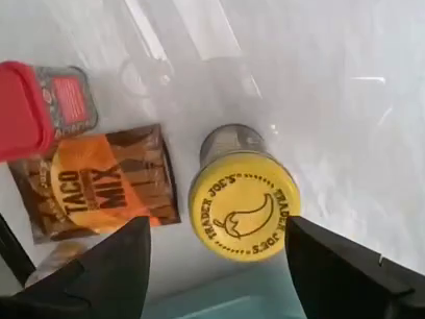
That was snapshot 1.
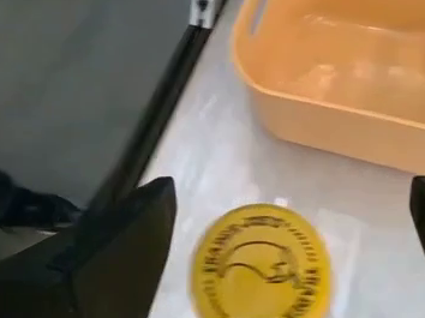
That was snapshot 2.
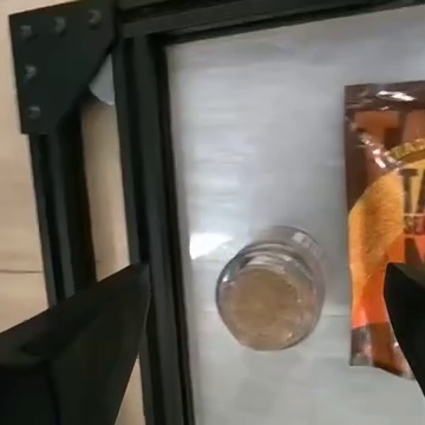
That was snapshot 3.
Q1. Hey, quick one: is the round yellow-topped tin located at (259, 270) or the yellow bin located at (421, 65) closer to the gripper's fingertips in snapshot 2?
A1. The round yellow-topped tin.

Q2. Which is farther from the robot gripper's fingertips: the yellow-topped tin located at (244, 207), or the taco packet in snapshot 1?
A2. The taco packet.

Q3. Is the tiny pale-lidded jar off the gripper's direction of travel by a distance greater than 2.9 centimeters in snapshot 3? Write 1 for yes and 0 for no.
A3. 0

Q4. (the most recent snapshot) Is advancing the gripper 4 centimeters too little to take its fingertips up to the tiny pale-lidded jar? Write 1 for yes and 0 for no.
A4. 0

